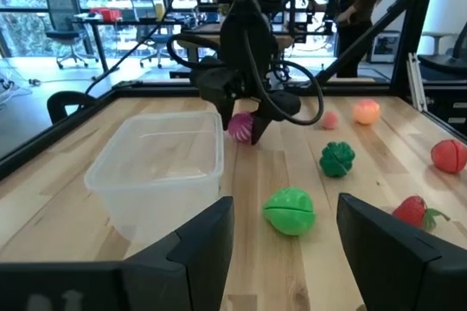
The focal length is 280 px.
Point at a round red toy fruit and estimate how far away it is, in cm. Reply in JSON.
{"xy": [450, 151], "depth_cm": 39.8}
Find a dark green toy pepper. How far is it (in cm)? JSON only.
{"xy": [338, 154], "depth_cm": 38.1}
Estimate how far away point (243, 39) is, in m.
0.321
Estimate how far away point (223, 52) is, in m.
0.330
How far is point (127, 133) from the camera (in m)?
0.343
